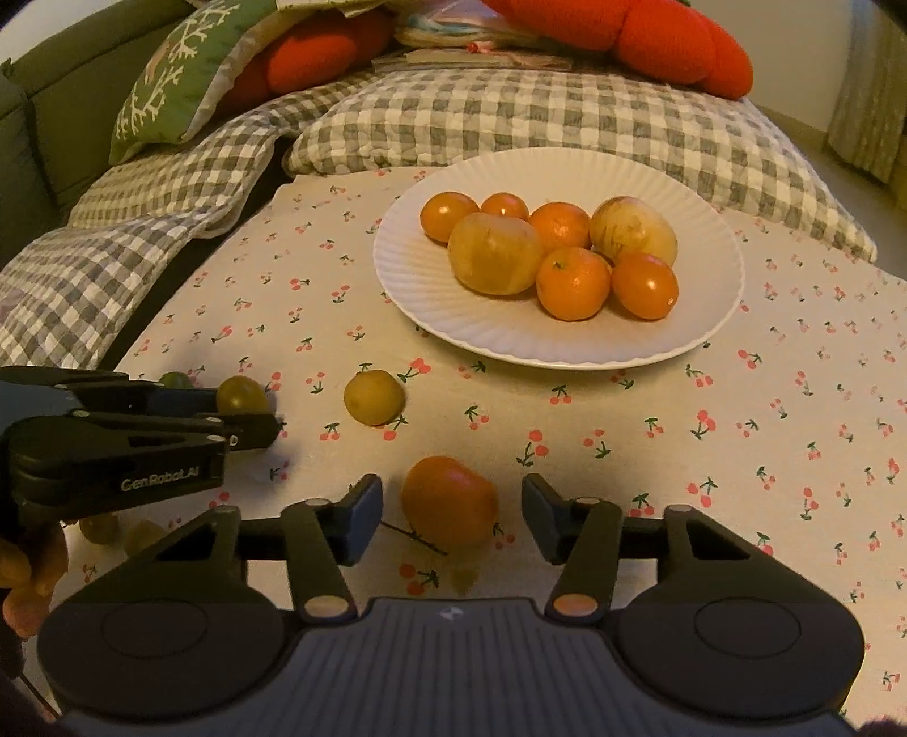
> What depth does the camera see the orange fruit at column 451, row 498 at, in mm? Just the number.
148
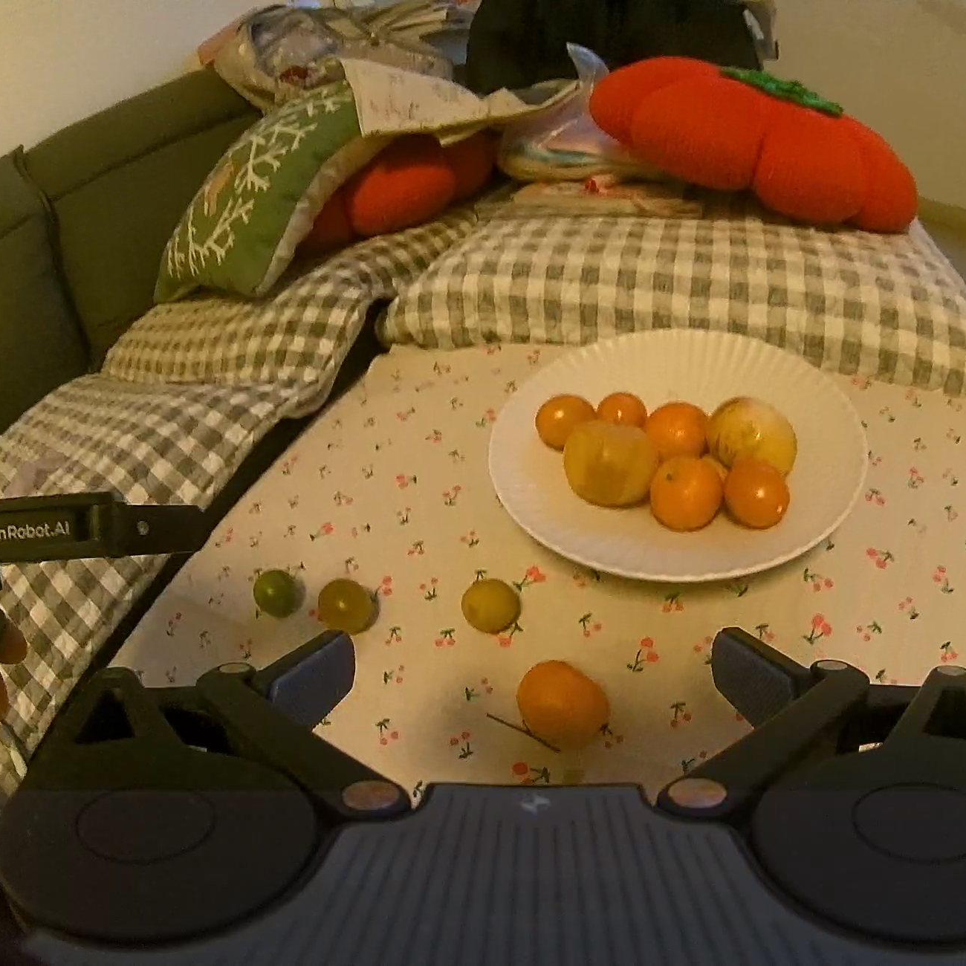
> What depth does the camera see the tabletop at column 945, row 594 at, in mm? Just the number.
236
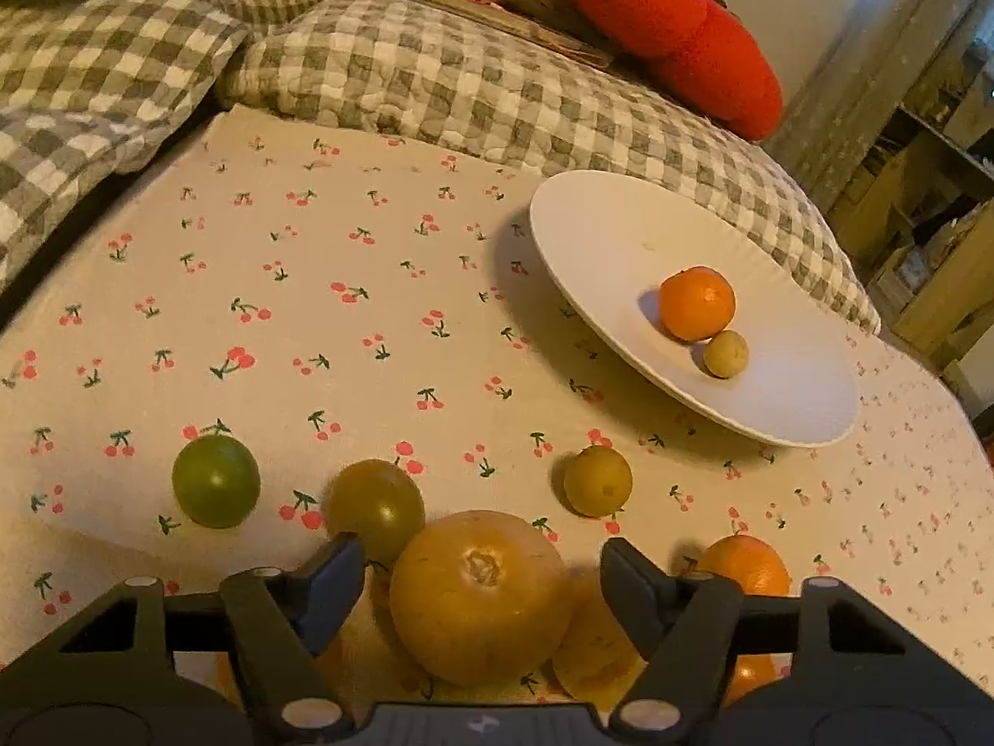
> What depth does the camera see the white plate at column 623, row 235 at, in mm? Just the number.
326
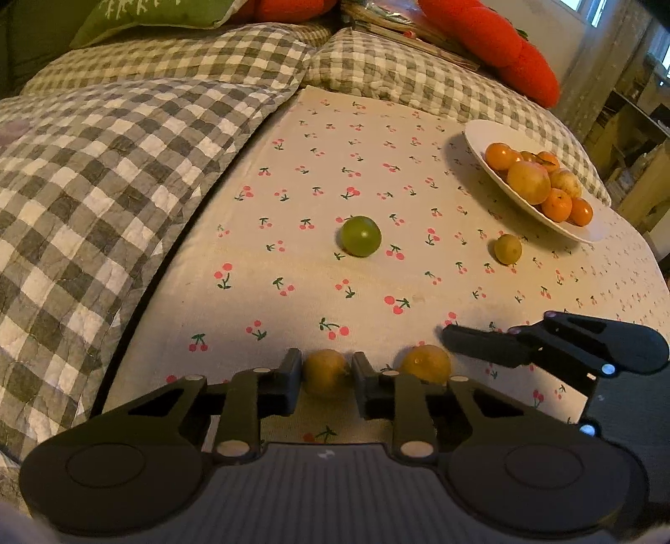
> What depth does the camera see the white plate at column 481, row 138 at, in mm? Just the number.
306
